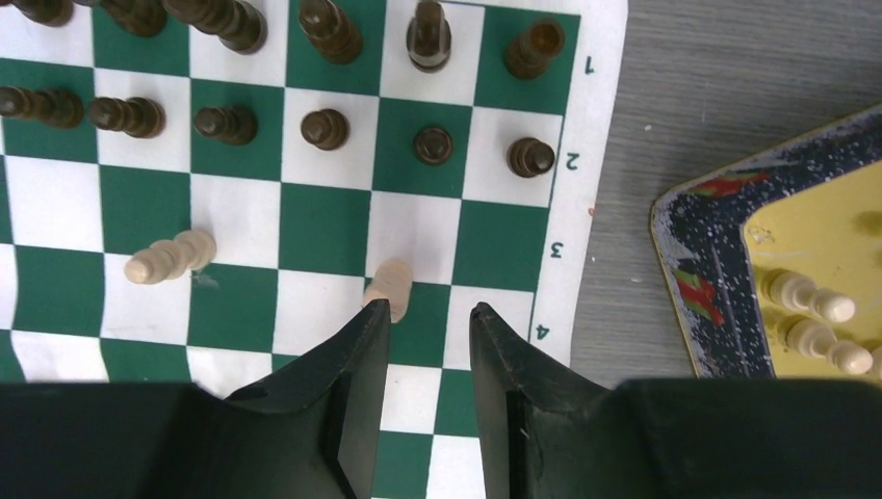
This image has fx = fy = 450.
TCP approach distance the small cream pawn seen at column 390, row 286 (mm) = 16
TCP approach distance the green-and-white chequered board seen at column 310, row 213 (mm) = 50
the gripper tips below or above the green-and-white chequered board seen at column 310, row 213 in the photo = below
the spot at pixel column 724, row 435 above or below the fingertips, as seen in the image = below
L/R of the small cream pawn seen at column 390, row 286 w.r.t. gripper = left
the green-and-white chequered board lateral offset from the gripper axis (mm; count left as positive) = +48
